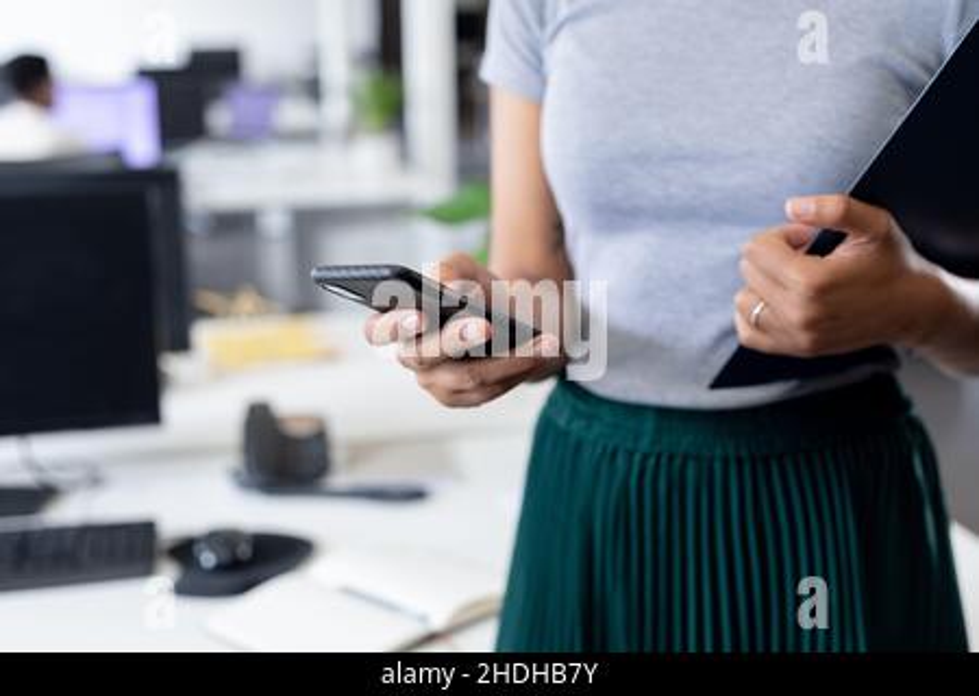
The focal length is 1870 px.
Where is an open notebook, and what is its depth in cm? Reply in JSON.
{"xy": [362, 605], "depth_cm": 238.3}
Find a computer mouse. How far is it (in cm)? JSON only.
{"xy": [222, 551], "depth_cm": 252.3}
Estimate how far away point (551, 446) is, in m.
2.080
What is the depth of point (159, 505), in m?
2.814
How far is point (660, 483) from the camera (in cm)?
199.4
